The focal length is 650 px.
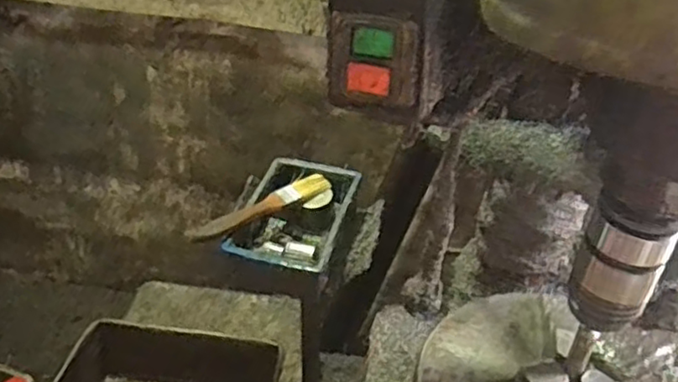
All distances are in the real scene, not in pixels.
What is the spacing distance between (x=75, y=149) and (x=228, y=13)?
628 mm

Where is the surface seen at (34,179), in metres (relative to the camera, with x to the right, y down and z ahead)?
(-0.813, -0.031, 1.704)

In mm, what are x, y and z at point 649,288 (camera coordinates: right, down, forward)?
(174, 54, 376)

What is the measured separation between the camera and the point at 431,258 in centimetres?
58.2

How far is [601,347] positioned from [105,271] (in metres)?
1.637

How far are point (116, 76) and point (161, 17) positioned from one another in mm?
220

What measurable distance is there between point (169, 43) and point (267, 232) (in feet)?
2.706

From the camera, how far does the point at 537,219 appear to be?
59.1 cm

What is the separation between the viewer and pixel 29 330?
195.4cm

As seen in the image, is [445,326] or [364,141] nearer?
[445,326]

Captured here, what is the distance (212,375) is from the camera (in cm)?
100.2

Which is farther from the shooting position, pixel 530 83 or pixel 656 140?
pixel 530 83

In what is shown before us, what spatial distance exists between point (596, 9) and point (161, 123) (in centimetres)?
135.9

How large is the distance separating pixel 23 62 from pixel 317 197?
1.109 m

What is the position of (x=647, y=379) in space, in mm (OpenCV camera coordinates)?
(218, 133, 480)

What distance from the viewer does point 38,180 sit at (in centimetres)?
170.4

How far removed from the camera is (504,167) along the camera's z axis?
527 mm

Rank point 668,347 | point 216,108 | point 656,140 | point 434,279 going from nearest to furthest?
point 656,140
point 668,347
point 434,279
point 216,108

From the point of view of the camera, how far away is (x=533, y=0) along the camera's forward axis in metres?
0.227

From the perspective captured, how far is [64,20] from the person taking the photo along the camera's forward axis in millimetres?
1394

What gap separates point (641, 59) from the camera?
0.719 ft

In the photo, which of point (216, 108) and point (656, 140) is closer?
point (656, 140)

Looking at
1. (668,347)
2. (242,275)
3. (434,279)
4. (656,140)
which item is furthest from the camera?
(242,275)
